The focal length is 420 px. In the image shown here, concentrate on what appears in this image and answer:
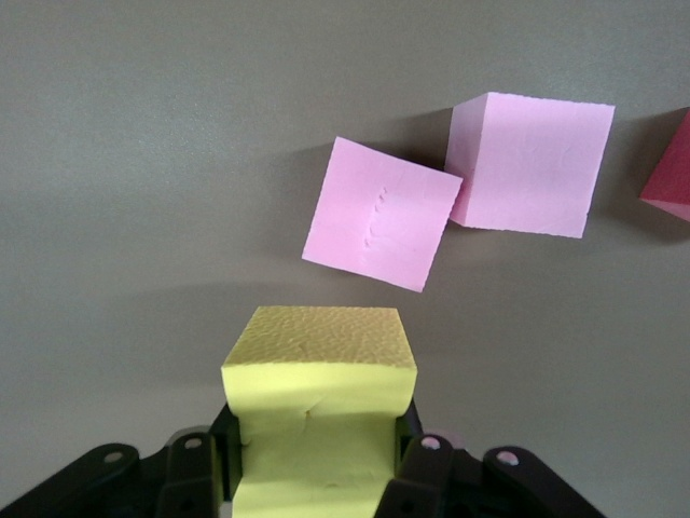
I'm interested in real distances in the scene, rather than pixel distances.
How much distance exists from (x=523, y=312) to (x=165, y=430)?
0.264 m

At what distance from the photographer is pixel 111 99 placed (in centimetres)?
24.1

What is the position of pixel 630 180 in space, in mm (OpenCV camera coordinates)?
(176, -52, 259)

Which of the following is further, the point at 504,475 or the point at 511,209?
the point at 511,209

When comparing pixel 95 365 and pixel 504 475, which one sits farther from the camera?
pixel 95 365

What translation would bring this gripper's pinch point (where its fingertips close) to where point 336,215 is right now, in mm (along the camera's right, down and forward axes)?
(5, -85, 36)

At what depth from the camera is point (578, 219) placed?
20.3 centimetres

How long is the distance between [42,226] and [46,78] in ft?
0.287

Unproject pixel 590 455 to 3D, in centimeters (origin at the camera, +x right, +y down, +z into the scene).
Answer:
(18.1, 14.4, 31.0)

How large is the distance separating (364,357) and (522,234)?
17.5 cm

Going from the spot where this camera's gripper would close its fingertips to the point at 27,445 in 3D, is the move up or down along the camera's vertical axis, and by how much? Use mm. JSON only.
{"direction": "down", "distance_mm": 68}

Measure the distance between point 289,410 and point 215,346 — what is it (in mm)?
167

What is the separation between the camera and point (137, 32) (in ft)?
0.762

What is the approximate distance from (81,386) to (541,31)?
37.1 cm

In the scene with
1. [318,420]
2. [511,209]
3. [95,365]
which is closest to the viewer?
[318,420]

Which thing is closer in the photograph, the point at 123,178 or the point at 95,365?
the point at 123,178

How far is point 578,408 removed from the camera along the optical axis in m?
0.300

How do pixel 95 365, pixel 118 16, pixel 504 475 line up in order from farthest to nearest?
pixel 95 365 > pixel 118 16 > pixel 504 475

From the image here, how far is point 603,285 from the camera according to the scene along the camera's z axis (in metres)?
0.276

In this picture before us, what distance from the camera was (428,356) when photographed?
0.287 metres

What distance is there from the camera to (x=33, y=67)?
9.28 inches

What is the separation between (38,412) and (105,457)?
0.250m

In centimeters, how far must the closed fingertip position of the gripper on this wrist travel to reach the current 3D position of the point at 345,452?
3.0

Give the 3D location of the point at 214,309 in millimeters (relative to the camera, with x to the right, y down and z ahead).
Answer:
(-89, 30, 275)

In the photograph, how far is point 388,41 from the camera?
0.236 metres

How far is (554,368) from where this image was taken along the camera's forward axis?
291 millimetres

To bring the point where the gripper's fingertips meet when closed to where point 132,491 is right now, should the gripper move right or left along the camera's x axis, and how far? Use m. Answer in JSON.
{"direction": "left", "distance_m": 0.044}
